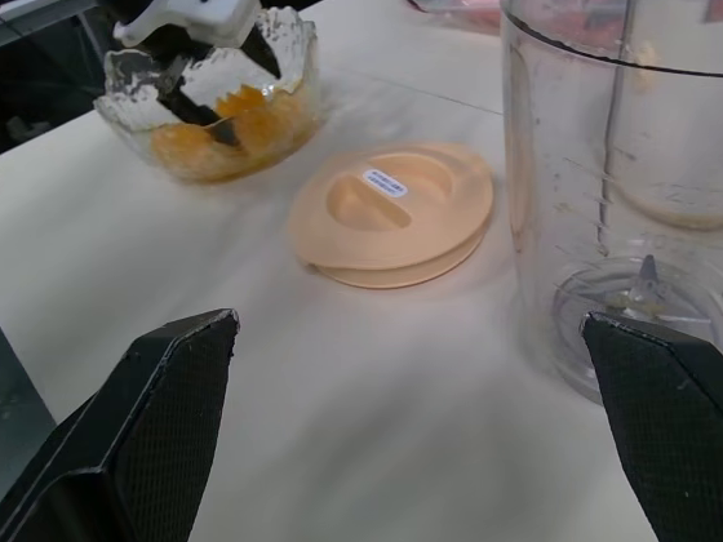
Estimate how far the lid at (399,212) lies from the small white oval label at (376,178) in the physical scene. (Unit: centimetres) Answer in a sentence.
In the real scene, the small white oval label at (376,178) and the lid at (399,212) are separated by 3.5 cm, point to point.
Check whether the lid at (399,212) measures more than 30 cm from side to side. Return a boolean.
false
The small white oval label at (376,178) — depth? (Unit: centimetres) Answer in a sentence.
The camera sees the small white oval label at (376,178) at a depth of 32.8 cm.
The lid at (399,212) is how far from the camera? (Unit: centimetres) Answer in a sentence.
In this image, the depth of the lid at (399,212) is roughly 30.9 cm.
